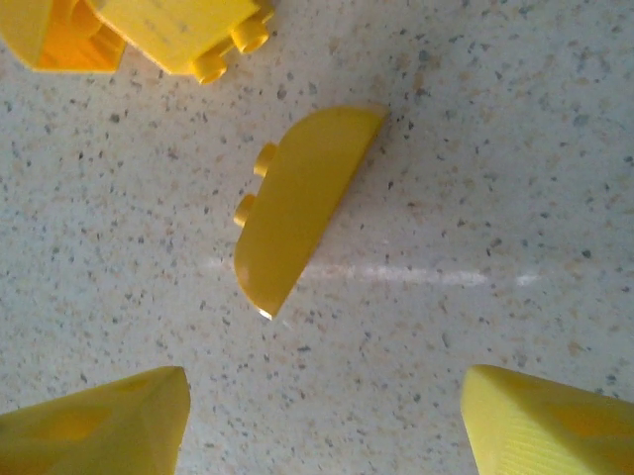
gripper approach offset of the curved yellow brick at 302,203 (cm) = 2.4
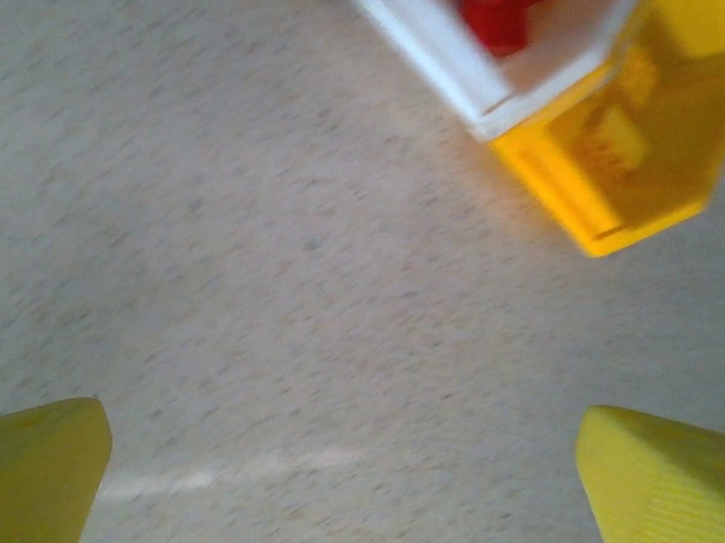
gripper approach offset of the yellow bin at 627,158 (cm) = 25.1
